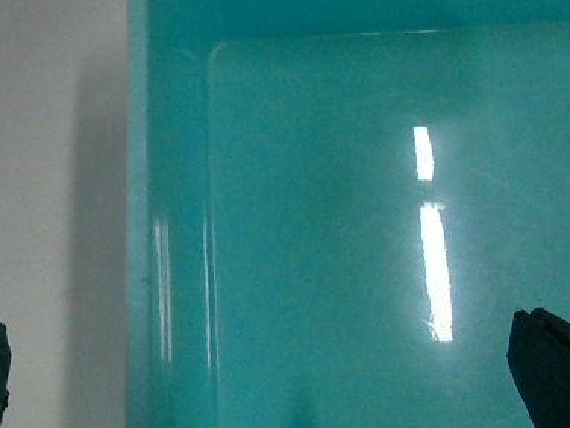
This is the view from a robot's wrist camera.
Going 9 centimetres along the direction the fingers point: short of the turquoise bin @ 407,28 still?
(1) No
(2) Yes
2
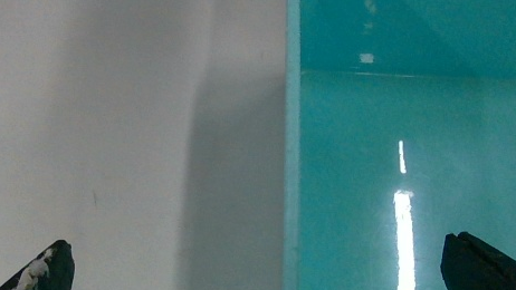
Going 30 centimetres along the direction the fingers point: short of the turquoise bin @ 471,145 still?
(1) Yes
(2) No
2
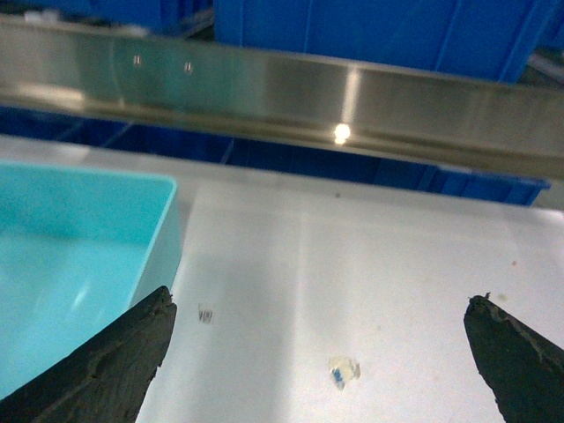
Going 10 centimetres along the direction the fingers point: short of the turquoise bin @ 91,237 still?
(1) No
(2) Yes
2
